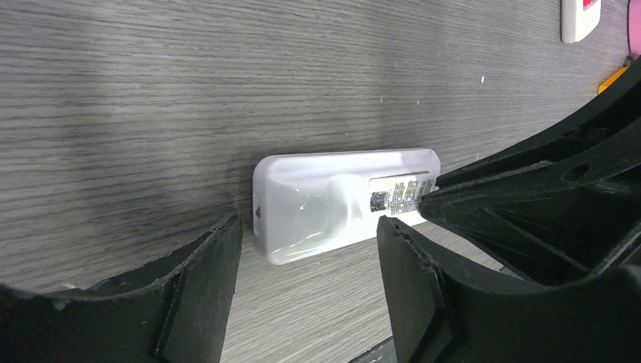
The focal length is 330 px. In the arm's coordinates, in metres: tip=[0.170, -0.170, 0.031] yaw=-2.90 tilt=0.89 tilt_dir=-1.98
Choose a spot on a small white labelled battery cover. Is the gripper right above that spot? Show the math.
Small white labelled battery cover: at (326, 194)
Where the gripper would land: (310, 221)
Offset right in the image ~ 0.009 m
Offset up in the image ~ 0.011 m
Image right, in the arm's axes = (cos(yaw), sin(yaw)) = (cos(-2.90), sin(-2.90)) = (-0.971, -0.239)
Image up, in the arm's axes = (-sin(yaw), cos(yaw)) = (0.239, -0.971)
Move = offset right * image right + offset up * image up = 0.009 * (-0.971, -0.239) + 0.011 * (0.239, -0.971) = (-0.006, -0.013) m
Goal = tip + move = (0.170, -0.170) + (-0.006, -0.013) = (0.164, -0.183) m
Distance to move = sqrt((-0.006)**2 + (-0.013)**2) = 0.014 m
Lined up (within 0.02 m)? 0.014 < 0.02, so yes
